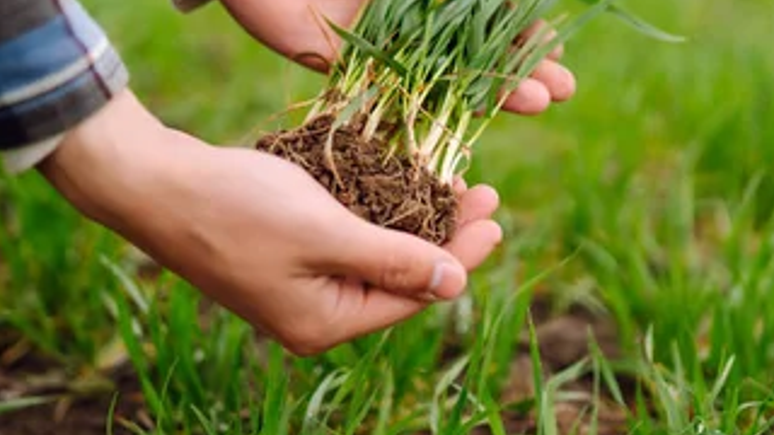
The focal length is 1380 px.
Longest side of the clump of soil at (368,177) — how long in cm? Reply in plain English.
The longest side of the clump of soil at (368,177) is approximately 8.0 centimeters.
